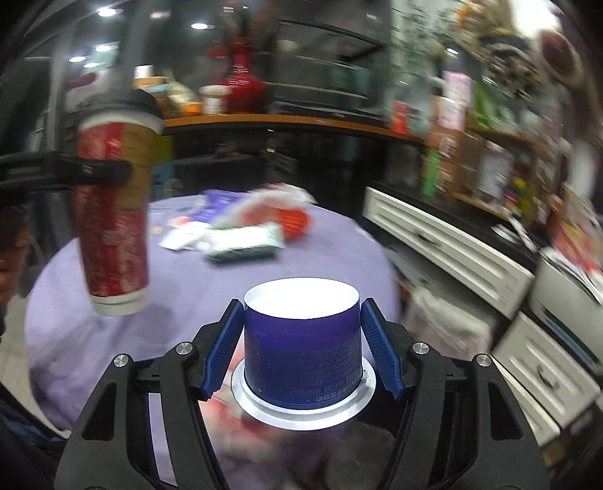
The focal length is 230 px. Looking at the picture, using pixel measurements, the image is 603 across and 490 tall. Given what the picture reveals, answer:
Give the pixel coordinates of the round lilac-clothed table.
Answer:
(75, 339)

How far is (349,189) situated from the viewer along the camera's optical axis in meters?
1.73

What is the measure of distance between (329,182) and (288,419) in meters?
1.77

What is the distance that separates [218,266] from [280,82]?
863 mm

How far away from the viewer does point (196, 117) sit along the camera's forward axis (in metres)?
0.65

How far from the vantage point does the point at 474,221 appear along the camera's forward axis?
0.59 meters

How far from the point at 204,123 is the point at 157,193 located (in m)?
0.67

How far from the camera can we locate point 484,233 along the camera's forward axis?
51.6 centimetres

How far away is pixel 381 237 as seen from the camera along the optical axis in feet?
3.79

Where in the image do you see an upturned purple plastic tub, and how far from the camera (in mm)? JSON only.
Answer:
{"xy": [302, 351], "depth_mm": 90}

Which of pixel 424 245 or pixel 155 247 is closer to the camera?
pixel 155 247

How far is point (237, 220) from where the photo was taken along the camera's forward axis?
36.6 cm

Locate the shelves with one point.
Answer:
(502, 136)

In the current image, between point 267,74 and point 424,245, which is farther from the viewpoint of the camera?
point 267,74

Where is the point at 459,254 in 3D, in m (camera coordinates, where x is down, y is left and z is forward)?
(0.034, -0.484, 0.597)

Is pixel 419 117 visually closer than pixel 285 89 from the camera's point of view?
No

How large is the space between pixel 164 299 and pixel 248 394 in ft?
0.79

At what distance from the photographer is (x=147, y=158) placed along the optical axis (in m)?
0.14

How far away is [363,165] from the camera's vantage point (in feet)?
5.04

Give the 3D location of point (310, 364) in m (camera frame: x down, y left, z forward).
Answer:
(0.052, -0.003, 0.089)
